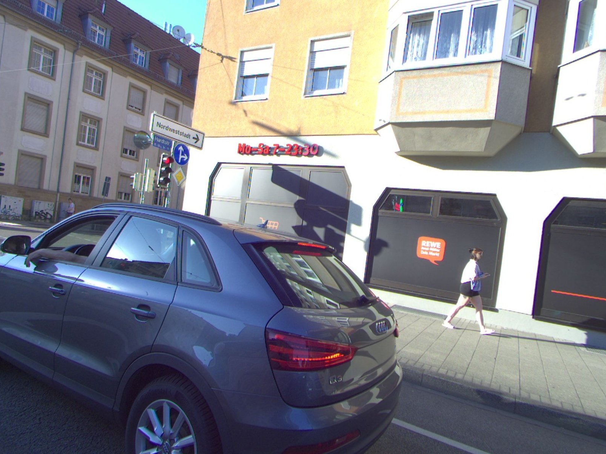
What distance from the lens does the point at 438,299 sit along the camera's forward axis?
868 cm

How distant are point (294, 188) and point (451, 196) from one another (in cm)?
417

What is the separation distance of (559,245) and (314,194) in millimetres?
5725

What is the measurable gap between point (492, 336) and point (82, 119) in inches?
1097

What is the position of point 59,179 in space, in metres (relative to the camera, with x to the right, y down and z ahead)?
(-16.10, -3.04, 24.27)

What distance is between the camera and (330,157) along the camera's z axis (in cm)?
1023

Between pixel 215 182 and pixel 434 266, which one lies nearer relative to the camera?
pixel 434 266

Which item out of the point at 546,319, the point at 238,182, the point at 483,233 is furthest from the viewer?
the point at 238,182

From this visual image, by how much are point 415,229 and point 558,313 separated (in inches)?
130

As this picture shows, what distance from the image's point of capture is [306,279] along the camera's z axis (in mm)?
2684

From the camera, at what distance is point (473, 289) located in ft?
23.3

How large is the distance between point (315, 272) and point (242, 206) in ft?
30.2

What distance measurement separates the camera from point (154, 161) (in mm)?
30581

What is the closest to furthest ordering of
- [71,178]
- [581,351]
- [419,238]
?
[581,351], [419,238], [71,178]

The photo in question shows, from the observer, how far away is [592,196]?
24.8 ft

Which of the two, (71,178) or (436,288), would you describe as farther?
(71,178)

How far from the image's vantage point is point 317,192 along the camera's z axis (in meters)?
10.4

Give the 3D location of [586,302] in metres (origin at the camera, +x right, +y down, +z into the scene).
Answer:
(5.58, 1.44, 7.51)

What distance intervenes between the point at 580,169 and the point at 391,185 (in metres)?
3.77

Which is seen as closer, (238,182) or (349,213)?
(349,213)

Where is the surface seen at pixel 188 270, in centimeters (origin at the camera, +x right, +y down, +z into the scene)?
(-120, 44, 389)

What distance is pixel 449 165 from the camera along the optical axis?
8.81 m

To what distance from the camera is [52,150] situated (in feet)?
78.3
